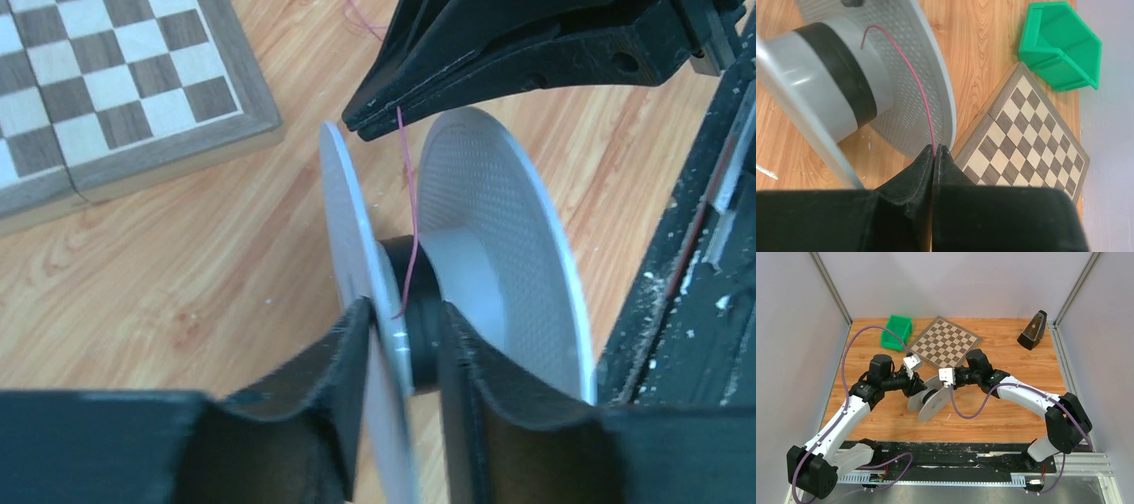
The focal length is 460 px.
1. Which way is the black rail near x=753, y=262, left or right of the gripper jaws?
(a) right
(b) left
(a) right
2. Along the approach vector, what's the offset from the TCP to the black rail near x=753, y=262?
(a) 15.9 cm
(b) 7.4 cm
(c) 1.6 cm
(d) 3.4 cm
(a) 15.9 cm
